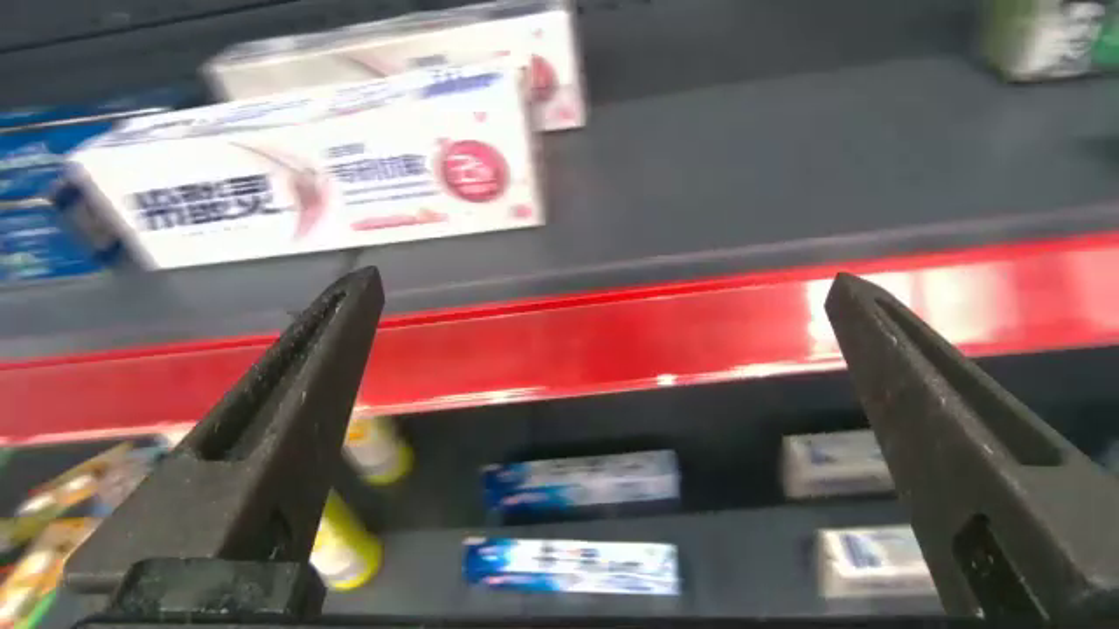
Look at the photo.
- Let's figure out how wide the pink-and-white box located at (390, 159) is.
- around 0.070 m
